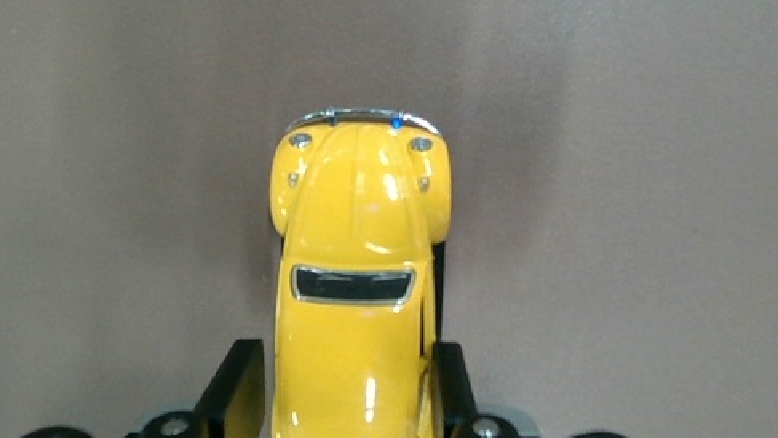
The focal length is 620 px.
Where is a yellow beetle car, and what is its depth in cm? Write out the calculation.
Pixel: (361, 179)
Opposite edges: (277, 310), (440, 310)
Span in pixels = 440 − 277 = 163 px
Actual span ≈ 3.9 cm
Distance = focal length × actual span / span in pixels = 620 × 3.9 / 163 = 14.8 cm
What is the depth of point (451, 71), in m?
0.169
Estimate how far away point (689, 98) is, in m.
0.168
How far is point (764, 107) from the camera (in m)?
0.167
